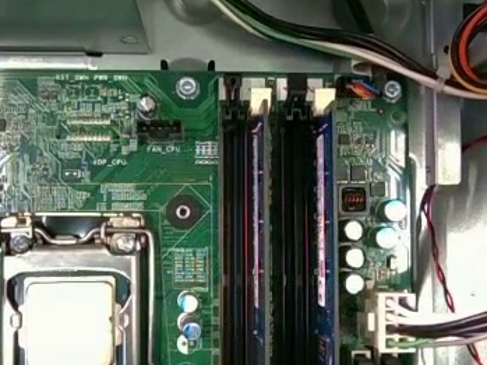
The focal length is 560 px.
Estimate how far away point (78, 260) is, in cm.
18.6
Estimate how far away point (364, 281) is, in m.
0.190
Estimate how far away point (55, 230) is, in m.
0.189
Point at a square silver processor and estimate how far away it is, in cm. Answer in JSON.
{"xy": [70, 312], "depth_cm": 18.5}
